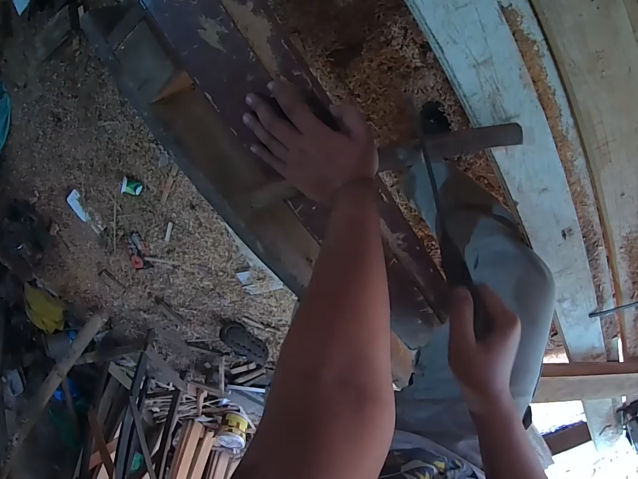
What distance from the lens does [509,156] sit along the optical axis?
1.461 ft

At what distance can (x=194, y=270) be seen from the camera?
58.66 inches

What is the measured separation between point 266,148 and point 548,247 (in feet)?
1.490

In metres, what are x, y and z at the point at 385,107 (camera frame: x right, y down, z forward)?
(0.156, -0.341, 0.904)

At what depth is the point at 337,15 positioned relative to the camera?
29.99 inches

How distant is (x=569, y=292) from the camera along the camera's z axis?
1.820 feet

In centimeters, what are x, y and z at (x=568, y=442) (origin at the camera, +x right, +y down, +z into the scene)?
(89.1, 76.7, 99.9)

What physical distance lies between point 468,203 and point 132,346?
1.998 m

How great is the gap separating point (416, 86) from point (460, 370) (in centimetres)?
71.8

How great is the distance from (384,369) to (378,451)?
6.3 cm

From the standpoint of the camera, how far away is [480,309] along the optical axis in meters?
0.331

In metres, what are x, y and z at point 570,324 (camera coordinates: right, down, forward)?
(0.496, 0.167, 0.602)

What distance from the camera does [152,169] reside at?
1.226 metres

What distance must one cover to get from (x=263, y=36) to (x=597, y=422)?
1341mm

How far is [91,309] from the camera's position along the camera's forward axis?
1784 millimetres

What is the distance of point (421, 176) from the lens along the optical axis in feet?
2.782

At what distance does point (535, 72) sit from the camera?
376mm
